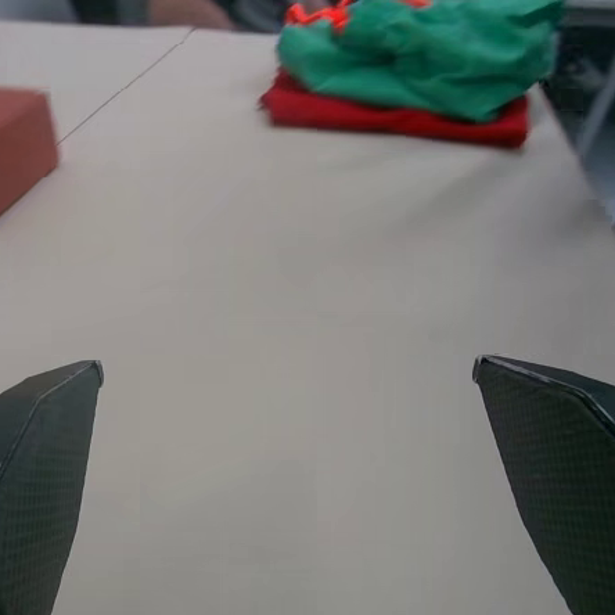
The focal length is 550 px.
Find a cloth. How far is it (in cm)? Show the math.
Location: (457, 58)
Endpoints: (280, 60), (553, 60)
Size in the image = 553 - 280 = 273 px
True size ≈ 22.1 cm
Depth = focal length · true size / size in the image = 550 · 22.1 / 273 = 44.5 cm
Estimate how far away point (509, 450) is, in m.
0.090
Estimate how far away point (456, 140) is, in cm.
44.9
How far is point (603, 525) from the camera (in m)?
0.067
